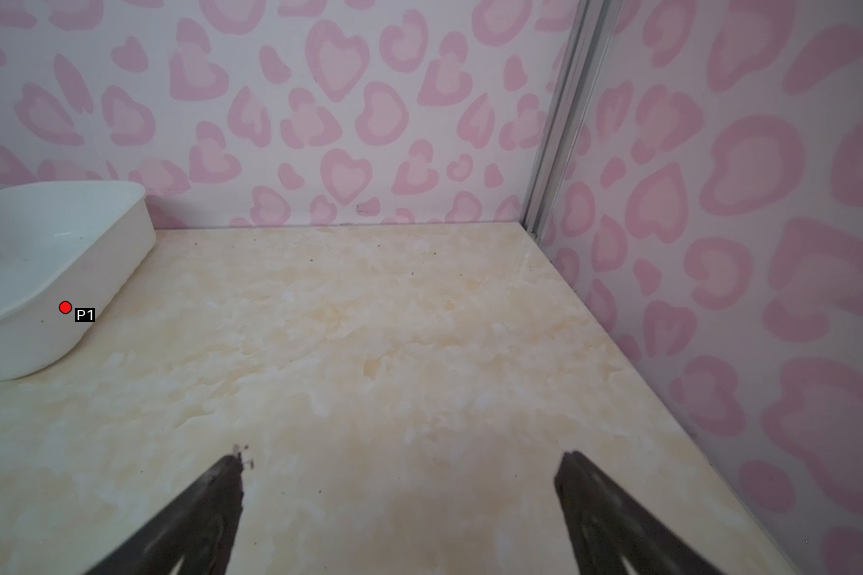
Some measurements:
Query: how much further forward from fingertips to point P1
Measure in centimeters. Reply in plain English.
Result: 17.3 cm more.
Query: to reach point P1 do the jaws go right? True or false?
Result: False
